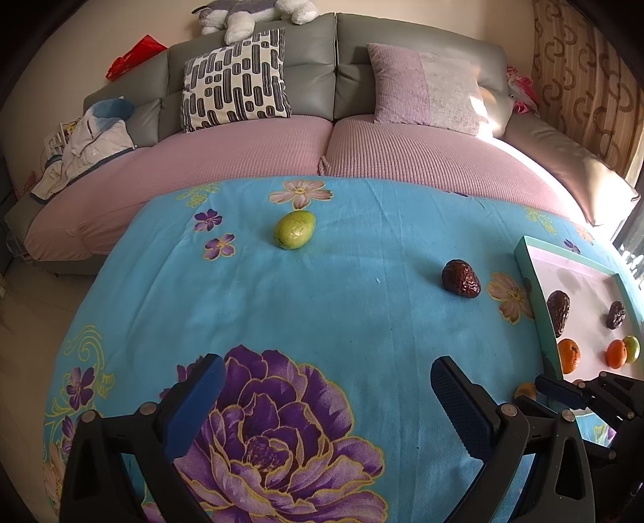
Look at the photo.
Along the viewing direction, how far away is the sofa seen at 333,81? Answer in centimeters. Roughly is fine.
70 cm
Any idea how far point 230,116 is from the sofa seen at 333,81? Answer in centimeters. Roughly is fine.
42 cm
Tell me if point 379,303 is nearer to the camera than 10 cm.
No
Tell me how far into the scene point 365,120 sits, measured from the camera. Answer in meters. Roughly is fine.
0.64 m
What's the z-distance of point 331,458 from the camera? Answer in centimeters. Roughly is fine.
14 cm
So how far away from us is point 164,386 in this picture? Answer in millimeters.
162 mm
